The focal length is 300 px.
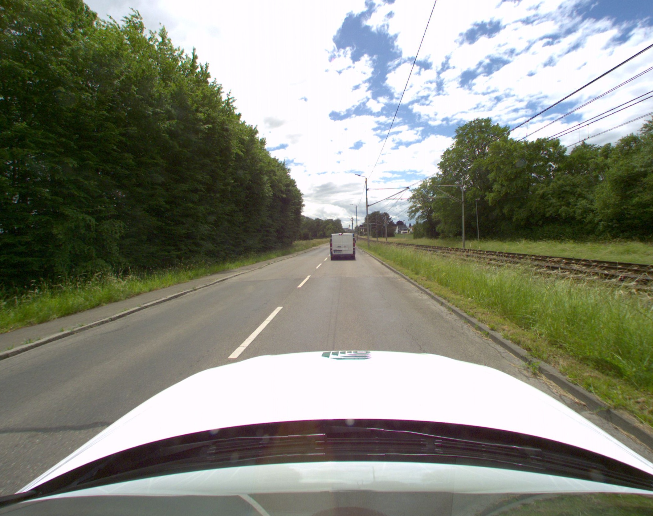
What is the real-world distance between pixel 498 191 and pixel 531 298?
34.7 metres

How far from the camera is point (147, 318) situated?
6.69 meters

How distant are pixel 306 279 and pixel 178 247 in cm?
1089

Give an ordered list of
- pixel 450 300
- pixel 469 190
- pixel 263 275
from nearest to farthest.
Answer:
pixel 450 300, pixel 263 275, pixel 469 190

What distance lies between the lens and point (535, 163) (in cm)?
3323

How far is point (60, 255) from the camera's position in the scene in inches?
425

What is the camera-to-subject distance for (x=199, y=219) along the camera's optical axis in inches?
761

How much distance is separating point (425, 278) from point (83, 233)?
1310 centimetres

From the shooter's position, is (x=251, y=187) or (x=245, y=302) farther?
(x=251, y=187)

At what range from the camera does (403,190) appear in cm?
3408

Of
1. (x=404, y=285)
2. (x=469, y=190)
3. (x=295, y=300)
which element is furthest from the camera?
(x=469, y=190)

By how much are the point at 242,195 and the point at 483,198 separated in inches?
1229

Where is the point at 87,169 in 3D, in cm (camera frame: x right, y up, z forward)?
(-927, 342, 1198)

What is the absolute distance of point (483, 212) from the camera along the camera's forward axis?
40.3 m

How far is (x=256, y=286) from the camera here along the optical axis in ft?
33.4

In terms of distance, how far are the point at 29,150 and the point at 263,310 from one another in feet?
28.2

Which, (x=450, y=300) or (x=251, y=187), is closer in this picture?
(x=450, y=300)

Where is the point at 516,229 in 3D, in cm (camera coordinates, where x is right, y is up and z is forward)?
(2300, 334, 3473)

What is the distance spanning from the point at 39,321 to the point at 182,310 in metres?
2.97

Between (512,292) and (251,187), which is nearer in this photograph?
(512,292)

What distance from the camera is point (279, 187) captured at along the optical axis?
3424 centimetres

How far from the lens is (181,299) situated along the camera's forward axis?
880 centimetres

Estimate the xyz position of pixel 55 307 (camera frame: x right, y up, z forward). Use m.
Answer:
(-6.33, -1.12, 7.48)
